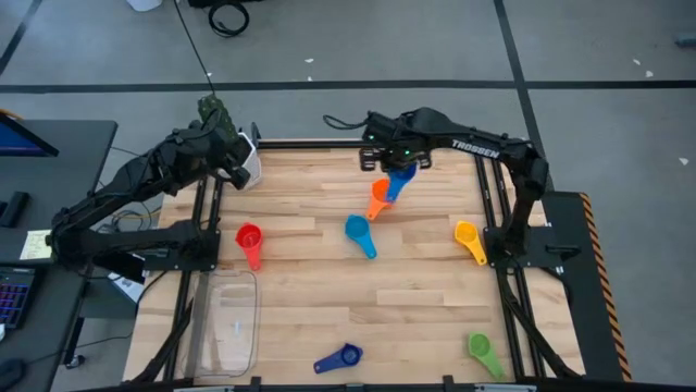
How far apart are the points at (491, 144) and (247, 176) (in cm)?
51.1
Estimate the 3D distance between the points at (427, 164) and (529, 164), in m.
0.233
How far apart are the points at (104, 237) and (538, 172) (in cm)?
94.4
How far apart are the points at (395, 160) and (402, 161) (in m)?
0.020
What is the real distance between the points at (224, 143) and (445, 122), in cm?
45.1
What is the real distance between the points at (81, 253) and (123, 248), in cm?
10.1
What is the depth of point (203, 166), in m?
0.729
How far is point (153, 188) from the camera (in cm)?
65.8
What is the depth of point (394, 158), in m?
0.807
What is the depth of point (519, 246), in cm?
91.8
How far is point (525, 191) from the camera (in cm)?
70.1
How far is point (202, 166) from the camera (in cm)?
72.7
